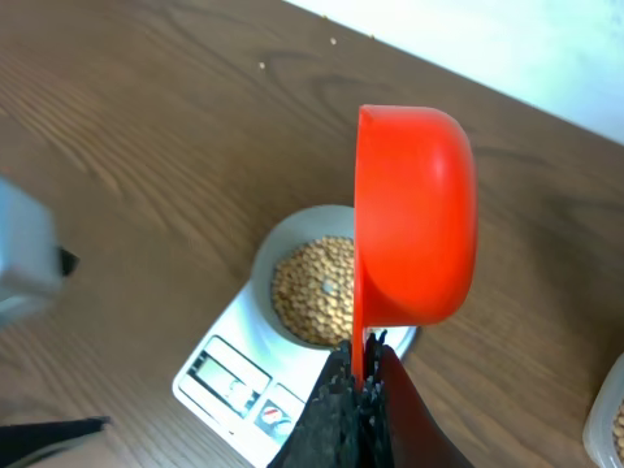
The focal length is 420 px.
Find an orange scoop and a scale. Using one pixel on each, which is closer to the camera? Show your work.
Orange scoop: pixel (415, 199), depth ~ 9.3 cm
Scale: pixel (245, 381), depth ~ 35.9 cm
Comparison: 9.3 < 35.9
Closer: orange scoop
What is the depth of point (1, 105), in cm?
54.2
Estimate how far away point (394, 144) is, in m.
0.097
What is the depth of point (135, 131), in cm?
50.8
